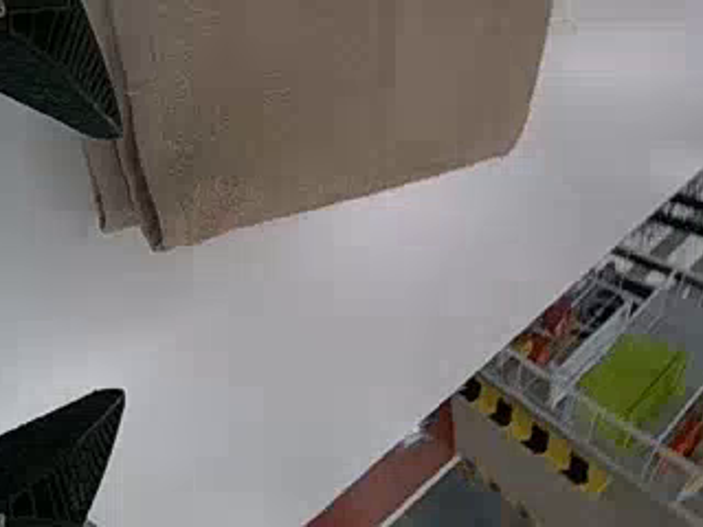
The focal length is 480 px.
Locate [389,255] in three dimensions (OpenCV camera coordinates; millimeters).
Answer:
(37, -8, 477)

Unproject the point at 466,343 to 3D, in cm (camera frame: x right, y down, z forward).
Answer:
(15.4, 10.8, 65.8)

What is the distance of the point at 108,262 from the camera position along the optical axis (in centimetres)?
29.6

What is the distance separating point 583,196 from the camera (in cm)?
69.7

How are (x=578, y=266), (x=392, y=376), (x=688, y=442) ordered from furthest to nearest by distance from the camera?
1. (x=688, y=442)
2. (x=578, y=266)
3. (x=392, y=376)

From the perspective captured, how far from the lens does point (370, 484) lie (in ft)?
8.51

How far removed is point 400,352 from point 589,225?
0.39 m

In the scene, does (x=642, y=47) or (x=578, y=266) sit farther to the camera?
(x=578, y=266)

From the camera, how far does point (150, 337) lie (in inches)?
13.28

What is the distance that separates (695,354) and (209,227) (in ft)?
6.70

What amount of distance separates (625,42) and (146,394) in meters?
0.65

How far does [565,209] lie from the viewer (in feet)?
2.23

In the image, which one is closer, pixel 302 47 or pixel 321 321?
pixel 302 47

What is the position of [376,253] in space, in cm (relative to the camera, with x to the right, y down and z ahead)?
(2.3, -0.9, 46.3)

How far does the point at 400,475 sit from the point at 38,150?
2852 millimetres

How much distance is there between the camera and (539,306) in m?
0.76

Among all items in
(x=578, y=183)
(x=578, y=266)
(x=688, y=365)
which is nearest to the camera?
(x=578, y=183)

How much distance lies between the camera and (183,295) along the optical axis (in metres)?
0.34

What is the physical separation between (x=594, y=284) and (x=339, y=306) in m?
2.10

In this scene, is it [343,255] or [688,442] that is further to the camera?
[688,442]

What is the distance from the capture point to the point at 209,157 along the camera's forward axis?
0.29 m

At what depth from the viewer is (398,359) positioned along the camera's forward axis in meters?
0.57

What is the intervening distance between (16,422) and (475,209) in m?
0.46
